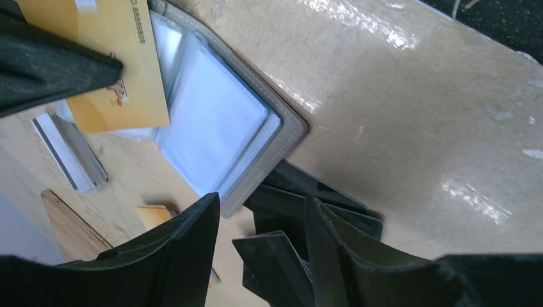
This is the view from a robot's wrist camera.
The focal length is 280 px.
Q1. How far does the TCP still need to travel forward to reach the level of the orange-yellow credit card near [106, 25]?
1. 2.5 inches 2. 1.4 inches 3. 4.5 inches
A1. 1.

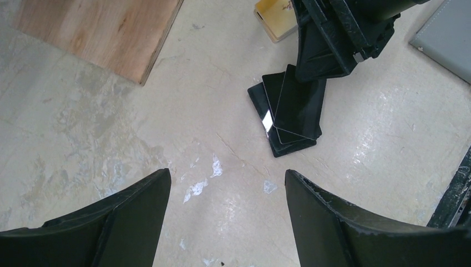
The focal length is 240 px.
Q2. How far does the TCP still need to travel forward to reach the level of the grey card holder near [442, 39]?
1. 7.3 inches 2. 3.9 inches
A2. 1.

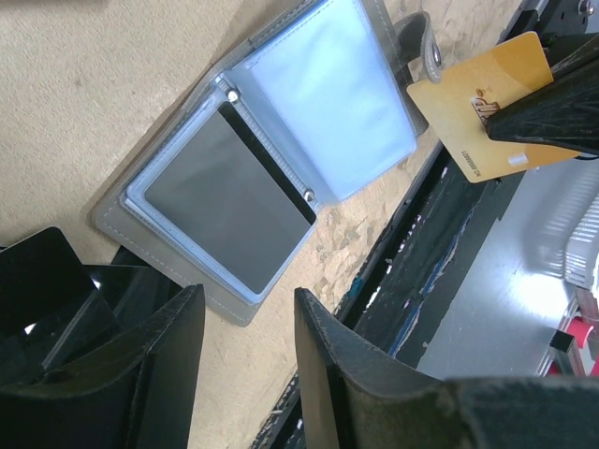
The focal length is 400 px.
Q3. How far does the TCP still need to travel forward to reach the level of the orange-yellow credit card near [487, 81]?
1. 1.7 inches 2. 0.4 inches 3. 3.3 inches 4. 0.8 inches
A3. 3.

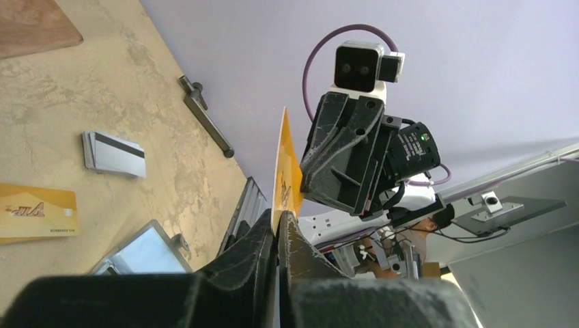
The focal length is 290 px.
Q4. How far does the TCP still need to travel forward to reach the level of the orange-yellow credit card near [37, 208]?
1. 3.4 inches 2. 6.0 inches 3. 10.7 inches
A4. 1.

